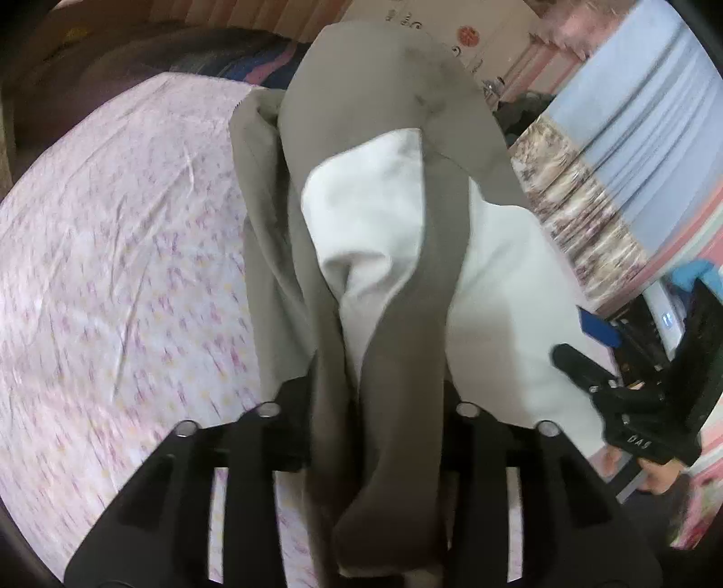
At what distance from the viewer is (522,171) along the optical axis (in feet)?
1.897

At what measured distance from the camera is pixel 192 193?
7.44 inches

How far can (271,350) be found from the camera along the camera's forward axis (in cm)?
14.0

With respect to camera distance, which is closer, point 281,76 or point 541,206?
point 541,206

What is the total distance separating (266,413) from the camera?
0.244 feet

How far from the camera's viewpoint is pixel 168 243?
15.8cm

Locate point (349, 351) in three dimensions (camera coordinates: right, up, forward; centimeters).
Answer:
(-0.5, -2.3, 10.6)

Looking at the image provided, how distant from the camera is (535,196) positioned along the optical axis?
0.581 metres

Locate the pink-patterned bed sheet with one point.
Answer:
(113,271)

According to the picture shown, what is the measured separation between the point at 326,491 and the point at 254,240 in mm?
155

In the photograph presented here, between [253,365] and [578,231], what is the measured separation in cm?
96.0

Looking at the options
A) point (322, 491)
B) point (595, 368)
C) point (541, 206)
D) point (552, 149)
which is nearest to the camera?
point (322, 491)

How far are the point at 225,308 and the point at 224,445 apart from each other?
10.5 cm

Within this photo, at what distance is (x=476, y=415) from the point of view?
0.240 ft

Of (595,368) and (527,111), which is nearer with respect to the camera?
(595,368)

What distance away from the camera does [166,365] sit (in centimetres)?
12.0

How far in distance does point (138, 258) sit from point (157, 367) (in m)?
0.077

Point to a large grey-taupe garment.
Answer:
(374,118)

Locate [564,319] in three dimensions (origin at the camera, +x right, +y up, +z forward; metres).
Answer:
(0.146, -0.021, 0.163)
